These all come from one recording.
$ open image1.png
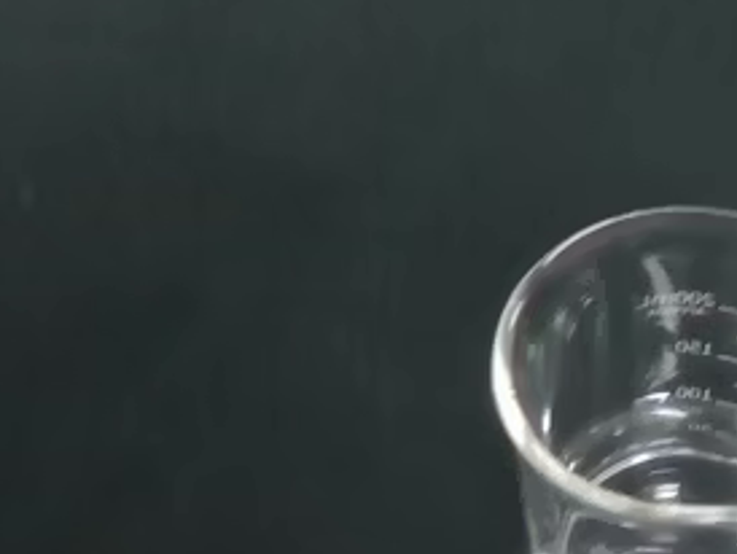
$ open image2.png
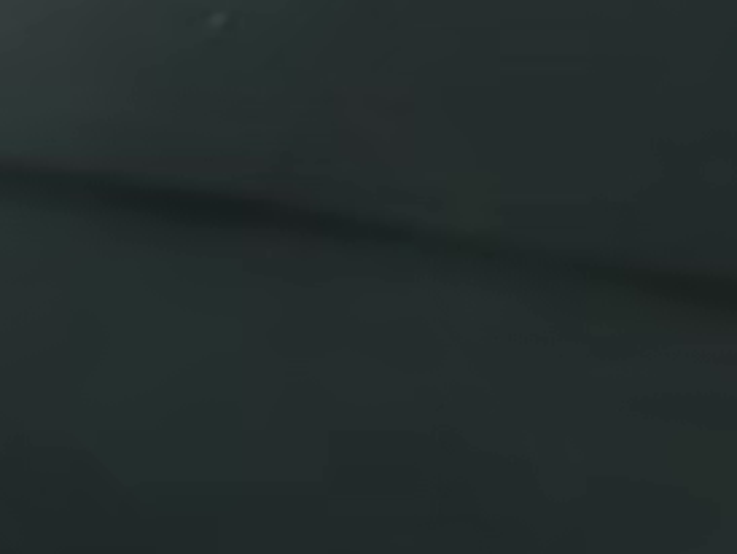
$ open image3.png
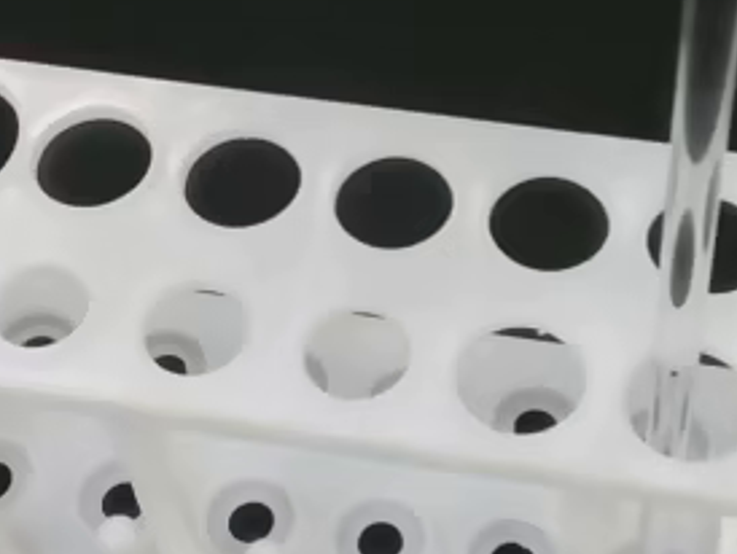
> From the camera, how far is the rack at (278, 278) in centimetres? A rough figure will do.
about 29 centimetres
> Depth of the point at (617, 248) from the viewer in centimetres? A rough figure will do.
about 29 centimetres
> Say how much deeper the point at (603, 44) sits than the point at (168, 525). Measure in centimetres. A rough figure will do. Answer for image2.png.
about 16 centimetres
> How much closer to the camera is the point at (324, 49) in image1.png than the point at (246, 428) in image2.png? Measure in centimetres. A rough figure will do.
10 centimetres
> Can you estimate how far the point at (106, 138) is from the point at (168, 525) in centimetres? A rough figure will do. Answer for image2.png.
about 23 centimetres
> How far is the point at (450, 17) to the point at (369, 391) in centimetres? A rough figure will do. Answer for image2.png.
about 23 centimetres
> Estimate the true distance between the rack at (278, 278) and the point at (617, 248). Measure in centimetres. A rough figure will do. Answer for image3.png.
about 6 centimetres
